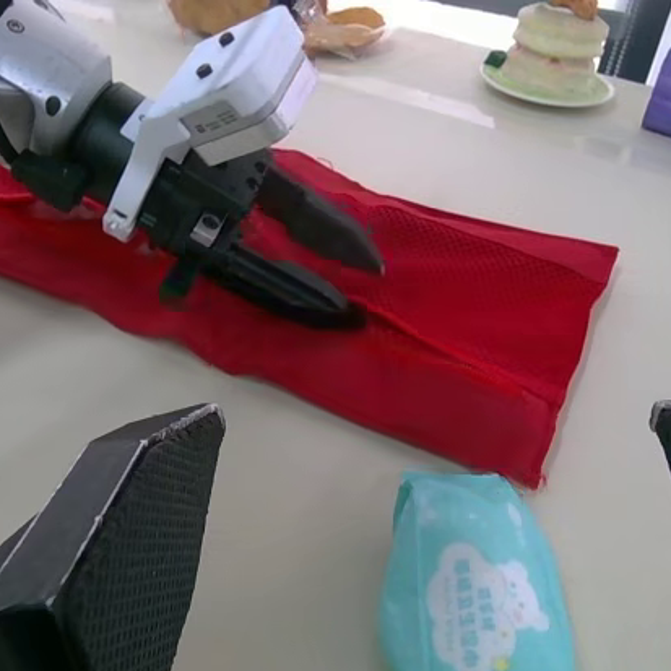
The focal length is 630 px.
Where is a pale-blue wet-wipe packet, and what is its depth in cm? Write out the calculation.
Pixel: (473, 621)
Edge pixels: (380, 635), (567, 620)
Apparent size = √((567 − 380)² + (635 − 620)²) = 188 px
Actual size ≈ 5.5 cm
Distance = focal length × actual size / apparent size = 630 × 5.5 / 188 = 18.4 cm
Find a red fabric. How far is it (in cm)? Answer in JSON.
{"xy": [458, 366], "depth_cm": 26.8}
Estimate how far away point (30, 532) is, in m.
0.064
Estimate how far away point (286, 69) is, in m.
0.219
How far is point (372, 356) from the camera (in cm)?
27.1
